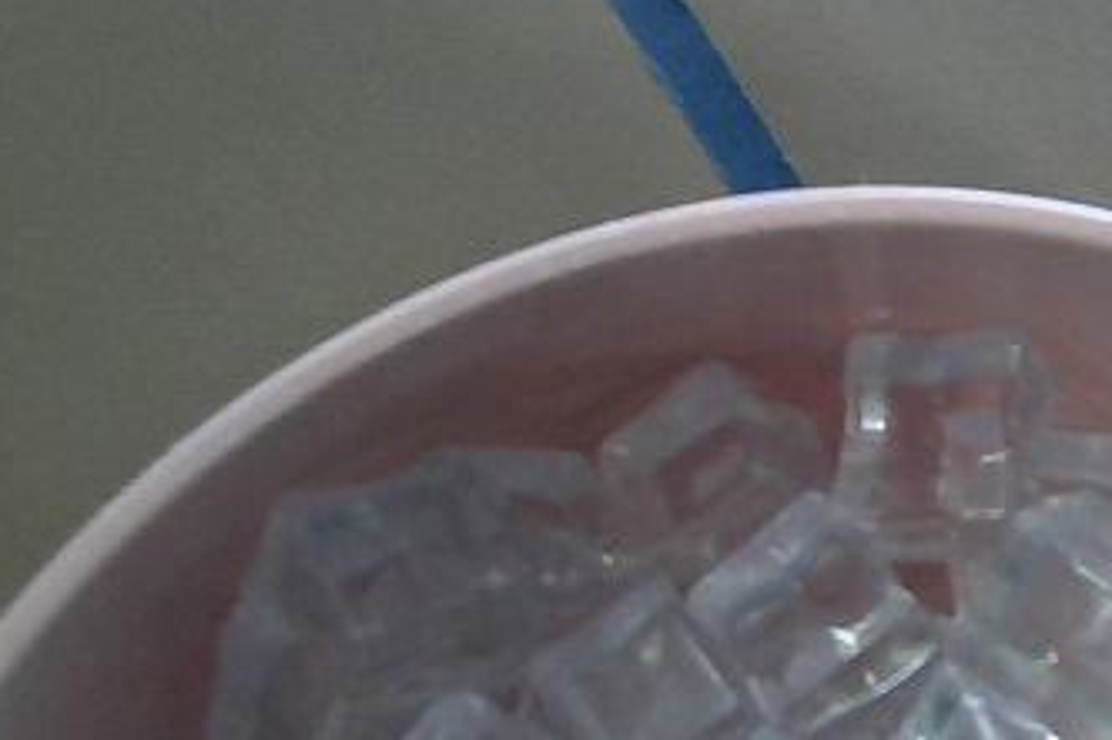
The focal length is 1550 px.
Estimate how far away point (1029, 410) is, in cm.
18.6
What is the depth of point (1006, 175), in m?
0.247
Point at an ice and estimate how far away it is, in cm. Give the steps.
Position in the image: (946, 410)
Opposite edges: (931, 562), (949, 335)
Size in pixels = sqrt((949 - 931)^2 + (562 - 335)^2) = 228 px
Actual size ≈ 2.7 cm
Distance from the camera = focal length * actual size / size in pixels = 1550 * 2.7 / 228 = 18.4 cm
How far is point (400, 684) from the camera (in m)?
0.180
